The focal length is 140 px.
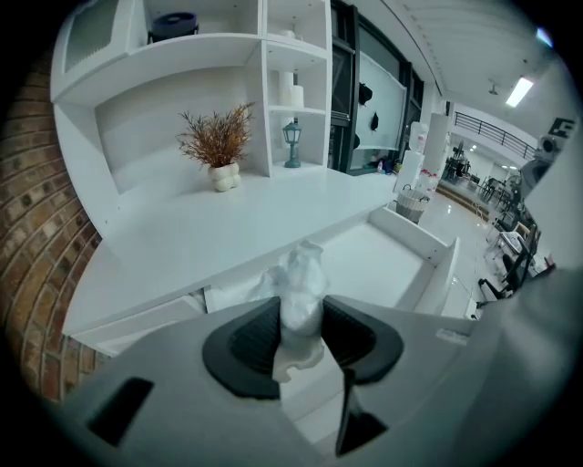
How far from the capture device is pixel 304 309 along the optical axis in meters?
0.095

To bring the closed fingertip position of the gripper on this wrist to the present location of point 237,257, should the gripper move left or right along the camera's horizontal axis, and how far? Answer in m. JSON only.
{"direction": "left", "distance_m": 0.103}

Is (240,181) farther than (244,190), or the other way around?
(240,181)

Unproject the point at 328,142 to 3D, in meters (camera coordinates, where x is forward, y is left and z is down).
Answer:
(0.558, -0.157, -0.410)

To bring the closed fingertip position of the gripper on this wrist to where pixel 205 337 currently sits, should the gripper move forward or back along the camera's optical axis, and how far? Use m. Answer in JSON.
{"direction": "back", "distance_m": 0.060}

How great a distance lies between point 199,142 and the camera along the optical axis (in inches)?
13.29

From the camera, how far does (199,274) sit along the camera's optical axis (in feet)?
0.613

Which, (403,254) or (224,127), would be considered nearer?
(224,127)

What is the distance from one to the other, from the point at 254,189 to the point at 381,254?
1.454 feet

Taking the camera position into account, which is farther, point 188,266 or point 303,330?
point 188,266

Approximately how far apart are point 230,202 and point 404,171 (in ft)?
8.513

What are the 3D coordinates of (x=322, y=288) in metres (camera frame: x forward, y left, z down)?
(0.104, -0.022, 0.045)

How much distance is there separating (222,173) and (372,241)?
0.523 meters

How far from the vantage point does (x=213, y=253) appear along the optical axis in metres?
0.222

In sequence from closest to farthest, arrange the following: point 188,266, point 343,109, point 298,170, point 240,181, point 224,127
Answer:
point 188,266 → point 224,127 → point 240,181 → point 298,170 → point 343,109

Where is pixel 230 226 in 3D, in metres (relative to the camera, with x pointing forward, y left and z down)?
(0.279, 0.135, -0.012)

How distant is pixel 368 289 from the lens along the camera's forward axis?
29.0 centimetres

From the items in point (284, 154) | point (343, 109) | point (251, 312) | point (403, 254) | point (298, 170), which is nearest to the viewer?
point (251, 312)

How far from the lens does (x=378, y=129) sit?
158.0 cm

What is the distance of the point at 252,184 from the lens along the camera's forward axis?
45.7 cm

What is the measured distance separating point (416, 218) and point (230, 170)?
191.0cm

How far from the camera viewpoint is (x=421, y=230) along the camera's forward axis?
1.083ft

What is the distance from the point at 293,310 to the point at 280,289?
0.067 feet

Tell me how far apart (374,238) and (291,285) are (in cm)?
41.8

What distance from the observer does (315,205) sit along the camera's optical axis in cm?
34.3

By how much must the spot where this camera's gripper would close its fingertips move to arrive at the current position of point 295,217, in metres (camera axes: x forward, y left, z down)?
(0.194, 0.005, -0.086)

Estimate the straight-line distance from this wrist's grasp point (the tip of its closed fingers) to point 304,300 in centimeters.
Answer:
1.3
